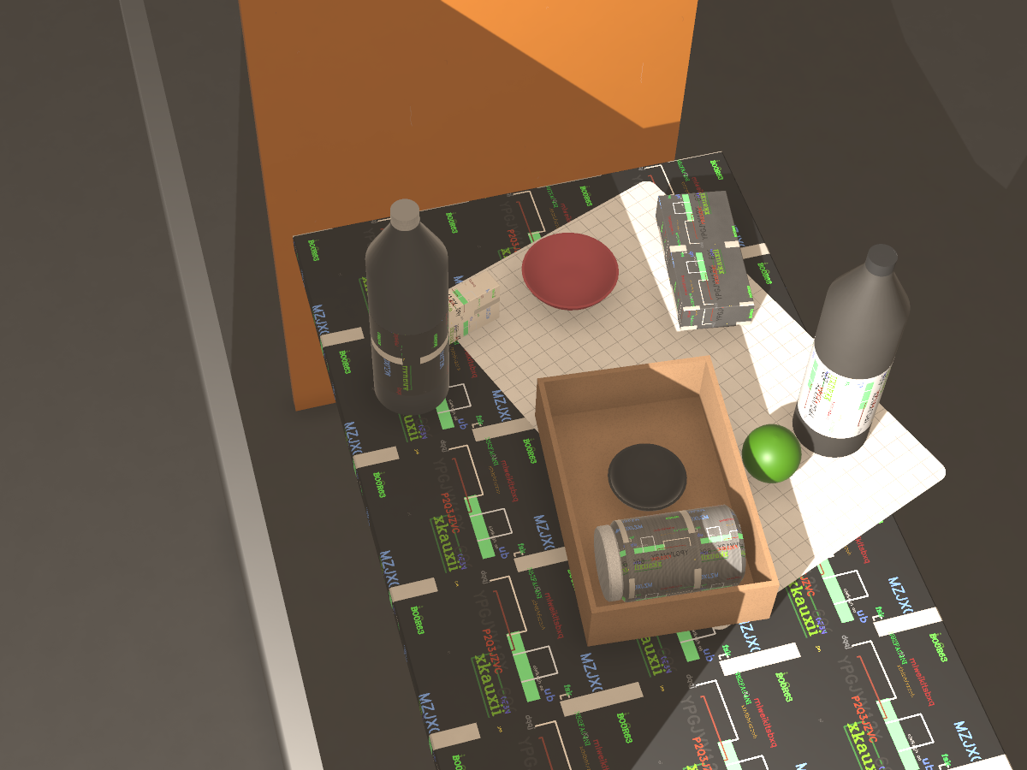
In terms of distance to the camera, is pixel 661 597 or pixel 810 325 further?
pixel 810 325

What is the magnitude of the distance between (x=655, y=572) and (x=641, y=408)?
266 millimetres

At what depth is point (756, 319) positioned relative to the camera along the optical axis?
2121 mm

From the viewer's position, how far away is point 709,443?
201.3cm

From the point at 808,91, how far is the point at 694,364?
135.2cm

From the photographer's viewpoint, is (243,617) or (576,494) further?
(243,617)

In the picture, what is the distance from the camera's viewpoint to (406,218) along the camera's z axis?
1.793m

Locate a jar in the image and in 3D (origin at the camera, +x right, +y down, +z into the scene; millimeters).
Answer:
[669, 553], at (163, 177, 1833)

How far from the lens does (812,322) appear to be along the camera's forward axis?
289.7cm

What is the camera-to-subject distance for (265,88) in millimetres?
2193

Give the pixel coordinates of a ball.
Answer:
(771, 453)

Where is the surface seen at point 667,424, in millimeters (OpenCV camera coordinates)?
(177, 46, 2026)

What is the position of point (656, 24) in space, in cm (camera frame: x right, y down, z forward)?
(18.7, -47.2, 229.4)

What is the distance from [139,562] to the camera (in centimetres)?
260.7

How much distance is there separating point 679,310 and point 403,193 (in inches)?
20.05

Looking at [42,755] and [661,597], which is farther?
[42,755]

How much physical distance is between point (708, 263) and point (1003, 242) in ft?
3.539

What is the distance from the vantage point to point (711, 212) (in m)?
2.164

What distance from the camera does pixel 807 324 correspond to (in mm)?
2894
